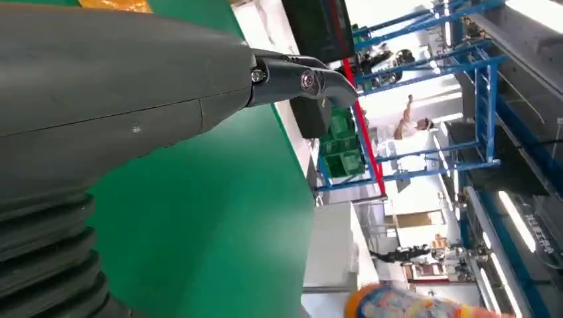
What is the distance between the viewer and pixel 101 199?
32.4 centimetres
